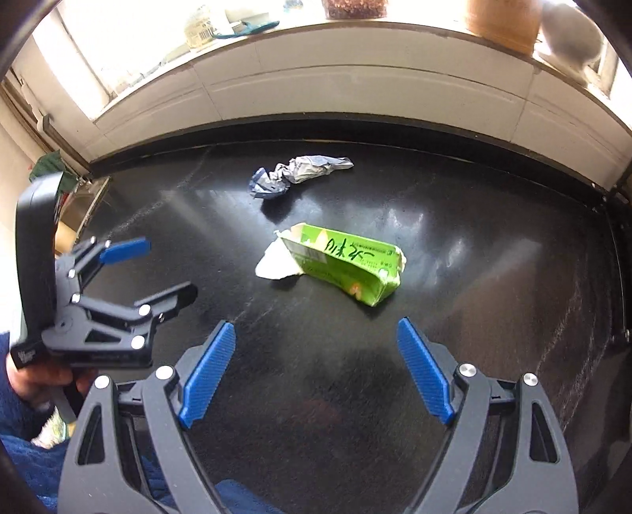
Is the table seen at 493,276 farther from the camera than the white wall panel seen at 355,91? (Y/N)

N.

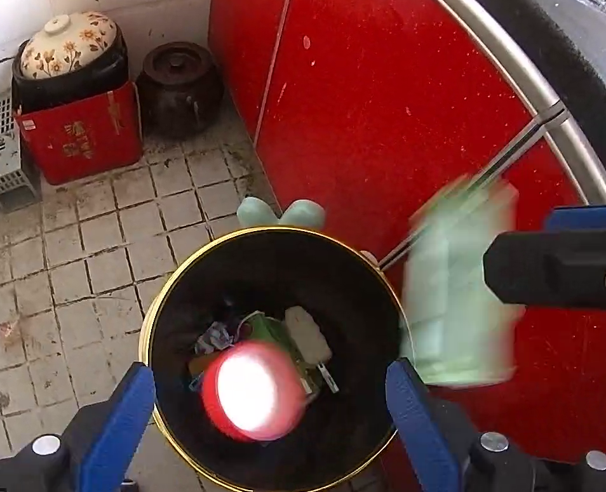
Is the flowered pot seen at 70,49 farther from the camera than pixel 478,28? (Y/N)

Y.

